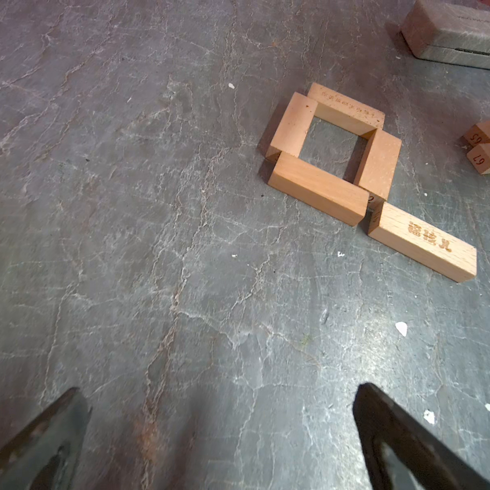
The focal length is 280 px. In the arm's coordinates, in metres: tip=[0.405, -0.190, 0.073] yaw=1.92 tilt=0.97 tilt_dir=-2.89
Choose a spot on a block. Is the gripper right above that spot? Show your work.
Block: at (402, 232)
Where the gripper would land: (207, 399)
Error right in the picture ≈ 0.145 m
Error up in the picture ≈ 0.104 m
Picture right, in the arm's axes = (cos(yaw), sin(yaw)) = (cos(1.92), sin(1.92)) = (-0.342, 0.940)
Picture up, in the arm's axes = (-sin(yaw), cos(yaw)) = (-0.940, -0.342)
Move = error right × picture right + error up × picture up = 0.145 × (-0.342, 0.940) + 0.104 × (-0.940, -0.342) = (-0.147, 0.101) m
Target = tip + move = (0.405, -0.190) + (-0.147, 0.101) = (0.258, -0.089) m
Length of the move = √((-0.147)² + 0.101²) = 0.178 m
Lined up (within 0.02 m)? 0.178 ≥ 0.02, so no
